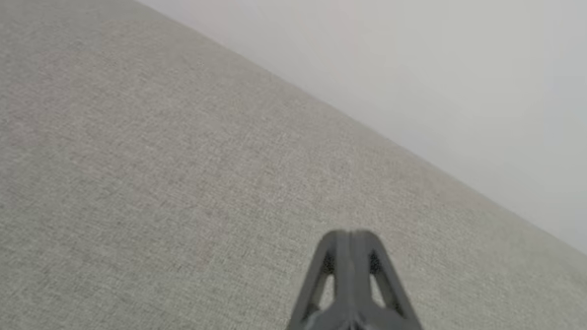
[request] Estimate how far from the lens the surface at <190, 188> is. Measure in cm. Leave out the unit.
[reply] 27.6
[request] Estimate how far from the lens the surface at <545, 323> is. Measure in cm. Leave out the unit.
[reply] 30.8
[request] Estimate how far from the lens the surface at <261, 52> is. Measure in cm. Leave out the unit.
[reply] 62.3
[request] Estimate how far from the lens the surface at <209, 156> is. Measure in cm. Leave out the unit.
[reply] 30.8
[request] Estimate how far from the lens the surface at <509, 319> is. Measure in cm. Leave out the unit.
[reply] 29.5
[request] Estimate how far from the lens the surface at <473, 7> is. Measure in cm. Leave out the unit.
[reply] 55.0
